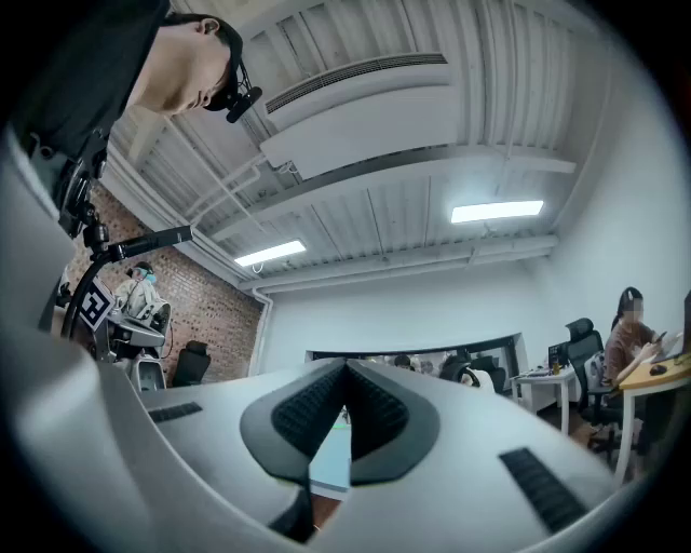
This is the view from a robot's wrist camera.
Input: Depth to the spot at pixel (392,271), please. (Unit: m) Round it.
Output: Close to 2.22 m.
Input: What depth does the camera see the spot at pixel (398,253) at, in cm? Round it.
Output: Roughly 232 cm.
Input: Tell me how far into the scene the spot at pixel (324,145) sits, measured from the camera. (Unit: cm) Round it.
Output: 104 cm from the camera.
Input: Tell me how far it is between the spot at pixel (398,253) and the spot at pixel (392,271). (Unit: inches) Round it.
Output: Approximately 13 in.
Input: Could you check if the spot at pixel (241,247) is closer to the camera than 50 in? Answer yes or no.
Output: no
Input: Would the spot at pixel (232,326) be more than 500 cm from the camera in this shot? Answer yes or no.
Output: no
